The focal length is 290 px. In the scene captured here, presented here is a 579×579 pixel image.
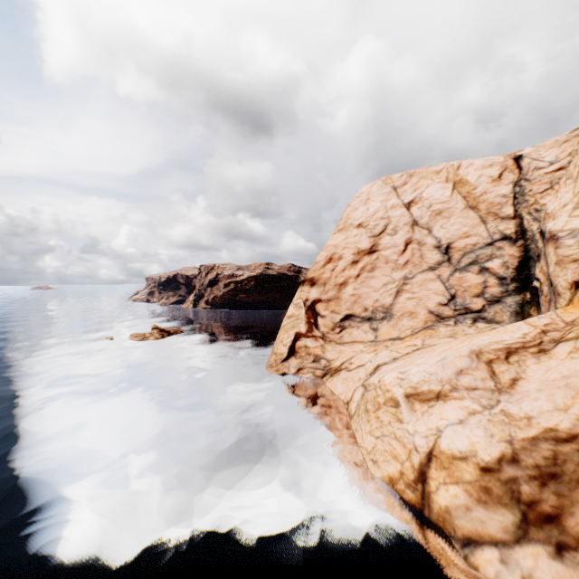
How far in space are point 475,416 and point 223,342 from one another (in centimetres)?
4030

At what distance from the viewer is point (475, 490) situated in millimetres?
12516

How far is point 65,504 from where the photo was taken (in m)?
14.4

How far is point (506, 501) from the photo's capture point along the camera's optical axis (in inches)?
464

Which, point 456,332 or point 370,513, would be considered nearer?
point 370,513

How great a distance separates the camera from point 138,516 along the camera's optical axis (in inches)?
537

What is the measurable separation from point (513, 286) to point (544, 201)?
8.90 meters

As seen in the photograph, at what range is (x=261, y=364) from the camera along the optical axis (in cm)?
3703

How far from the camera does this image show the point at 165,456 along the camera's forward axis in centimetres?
1819

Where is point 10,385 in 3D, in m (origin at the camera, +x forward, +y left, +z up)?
(29.92, 28.85, -9.96)

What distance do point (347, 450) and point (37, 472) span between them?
1844 cm

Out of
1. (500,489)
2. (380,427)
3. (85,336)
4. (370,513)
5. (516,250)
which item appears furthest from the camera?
(85,336)

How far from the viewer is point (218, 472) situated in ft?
54.6

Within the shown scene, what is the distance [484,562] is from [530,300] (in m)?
25.5

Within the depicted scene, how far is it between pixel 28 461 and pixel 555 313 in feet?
112

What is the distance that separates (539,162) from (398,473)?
3536 centimetres

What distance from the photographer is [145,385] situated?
29.8 metres

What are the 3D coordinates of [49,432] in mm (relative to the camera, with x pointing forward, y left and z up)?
(20953, 17385, -10378)

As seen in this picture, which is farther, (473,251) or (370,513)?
(473,251)

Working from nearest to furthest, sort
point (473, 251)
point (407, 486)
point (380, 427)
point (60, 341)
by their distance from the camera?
point (407, 486)
point (380, 427)
point (473, 251)
point (60, 341)

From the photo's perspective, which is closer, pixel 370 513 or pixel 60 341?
pixel 370 513

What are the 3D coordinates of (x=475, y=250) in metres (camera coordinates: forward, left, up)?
(33.84, -21.73, 4.60)

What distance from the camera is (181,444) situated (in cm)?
1945
